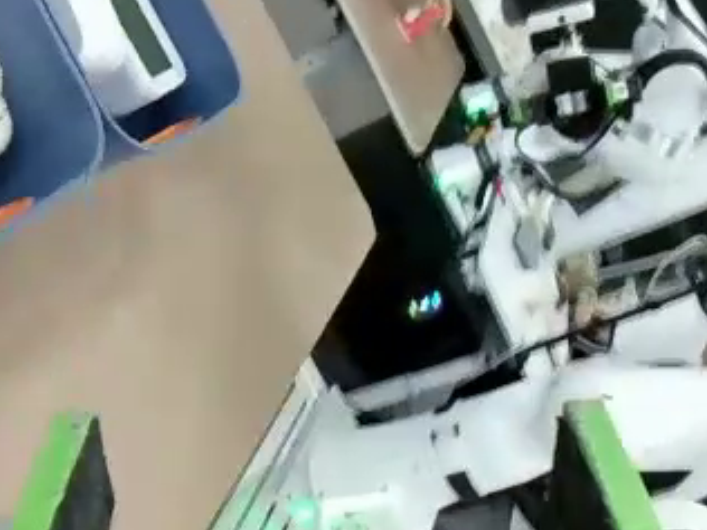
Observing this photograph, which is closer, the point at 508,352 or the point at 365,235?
the point at 365,235

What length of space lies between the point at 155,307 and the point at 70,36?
0.664 ft

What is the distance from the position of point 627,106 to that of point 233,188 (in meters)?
0.45

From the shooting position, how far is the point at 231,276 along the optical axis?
668mm

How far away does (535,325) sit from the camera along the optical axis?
210.7cm

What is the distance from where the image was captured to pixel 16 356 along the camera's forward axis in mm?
423

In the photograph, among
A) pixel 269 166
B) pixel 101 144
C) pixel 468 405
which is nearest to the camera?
pixel 101 144

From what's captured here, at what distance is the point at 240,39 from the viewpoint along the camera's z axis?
2.839ft

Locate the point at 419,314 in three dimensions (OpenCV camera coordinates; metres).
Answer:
(0.237, 0.178, 2.903)

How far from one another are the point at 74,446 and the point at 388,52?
1.88 m

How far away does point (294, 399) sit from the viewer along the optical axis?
3.225 feet

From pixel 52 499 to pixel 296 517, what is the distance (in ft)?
2.66

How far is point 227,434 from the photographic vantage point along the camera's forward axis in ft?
1.91

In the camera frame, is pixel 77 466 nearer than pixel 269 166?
Yes

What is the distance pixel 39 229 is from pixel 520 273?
185.9 centimetres

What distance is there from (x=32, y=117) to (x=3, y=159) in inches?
1.29

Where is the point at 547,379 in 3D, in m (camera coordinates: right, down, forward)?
(0.214, 0.127, 0.876)

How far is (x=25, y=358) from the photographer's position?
1.404 feet

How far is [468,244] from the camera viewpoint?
2007mm

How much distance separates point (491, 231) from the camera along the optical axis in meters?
2.17

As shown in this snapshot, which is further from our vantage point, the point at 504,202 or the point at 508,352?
the point at 504,202

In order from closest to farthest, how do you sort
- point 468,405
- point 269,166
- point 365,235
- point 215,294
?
point 215,294 → point 269,166 → point 468,405 → point 365,235

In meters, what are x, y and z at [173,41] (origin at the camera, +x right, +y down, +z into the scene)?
(-0.137, -0.169, 0.591)
